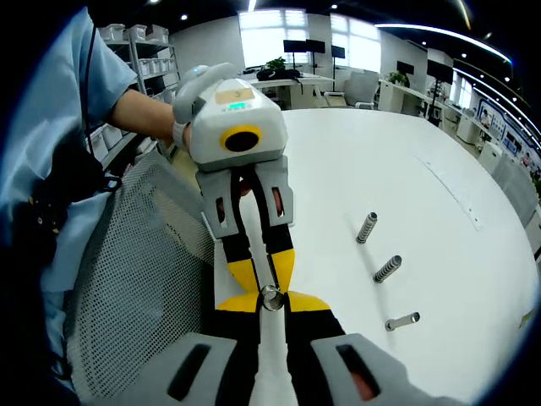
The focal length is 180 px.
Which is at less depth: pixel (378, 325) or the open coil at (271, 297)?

the open coil at (271, 297)

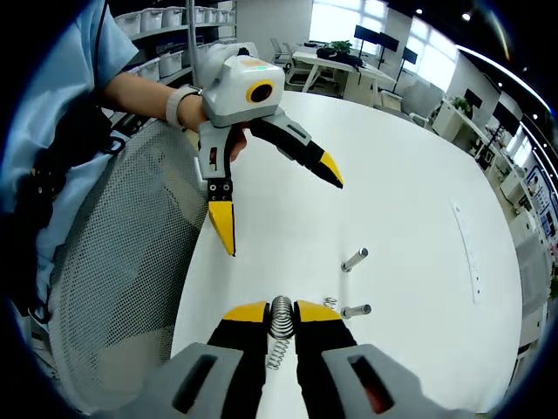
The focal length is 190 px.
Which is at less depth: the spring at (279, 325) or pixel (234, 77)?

the spring at (279, 325)

